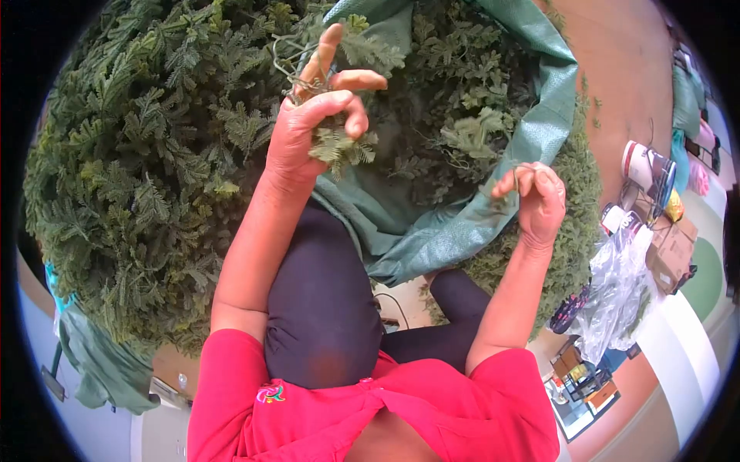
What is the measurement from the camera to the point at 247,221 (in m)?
0.232

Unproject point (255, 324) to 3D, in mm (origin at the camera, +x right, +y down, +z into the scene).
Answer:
(-147, 95, 242)

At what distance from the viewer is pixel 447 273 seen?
548 millimetres

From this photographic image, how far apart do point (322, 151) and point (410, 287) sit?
74.4 centimetres

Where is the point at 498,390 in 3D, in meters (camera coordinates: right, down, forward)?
(0.138, 0.171, 0.211)

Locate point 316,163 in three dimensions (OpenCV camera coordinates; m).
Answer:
(-0.064, -0.081, 0.223)

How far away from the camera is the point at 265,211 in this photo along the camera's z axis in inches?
8.83

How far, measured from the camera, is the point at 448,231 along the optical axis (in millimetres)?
515

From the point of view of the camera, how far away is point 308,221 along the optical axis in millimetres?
324

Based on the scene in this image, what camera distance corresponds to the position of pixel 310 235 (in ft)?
1.003

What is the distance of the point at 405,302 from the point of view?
900 mm

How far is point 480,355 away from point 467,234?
10.08 inches

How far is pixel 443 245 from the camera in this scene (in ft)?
1.674

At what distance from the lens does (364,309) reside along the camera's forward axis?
0.232m
